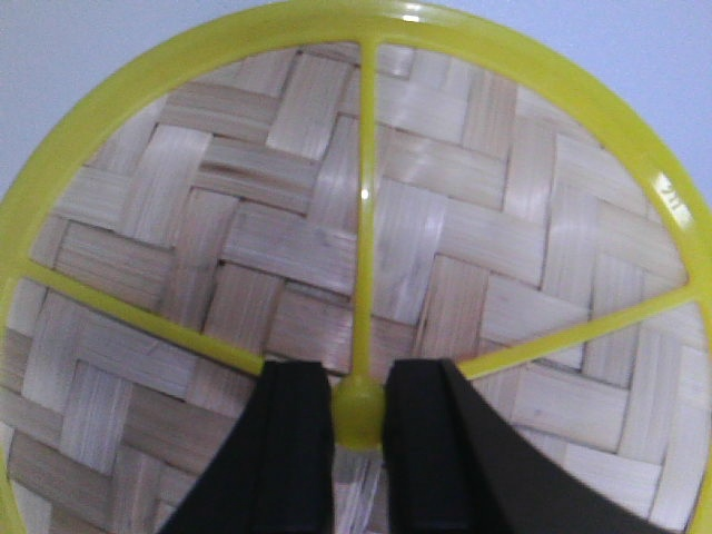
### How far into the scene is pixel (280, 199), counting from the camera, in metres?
0.128

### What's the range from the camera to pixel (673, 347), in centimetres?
13.2

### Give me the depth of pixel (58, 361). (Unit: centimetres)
12.8

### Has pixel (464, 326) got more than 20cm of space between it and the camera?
Nope.

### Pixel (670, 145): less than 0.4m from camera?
Yep.

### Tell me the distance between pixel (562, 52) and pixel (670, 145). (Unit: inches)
2.0

